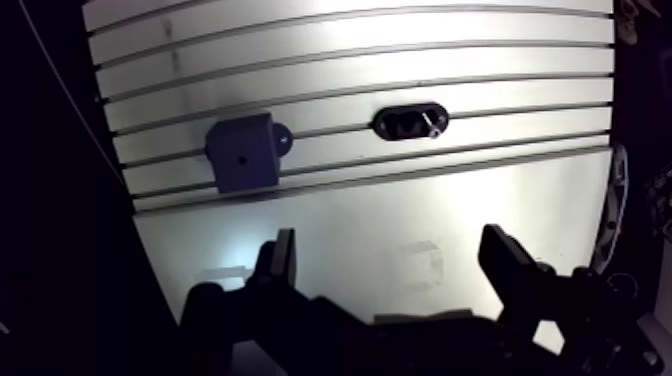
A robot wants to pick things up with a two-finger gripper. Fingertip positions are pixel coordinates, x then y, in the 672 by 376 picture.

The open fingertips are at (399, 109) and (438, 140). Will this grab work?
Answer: Yes

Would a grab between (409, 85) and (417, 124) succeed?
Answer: No

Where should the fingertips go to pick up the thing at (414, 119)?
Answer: [[419, 102], [424, 149]]

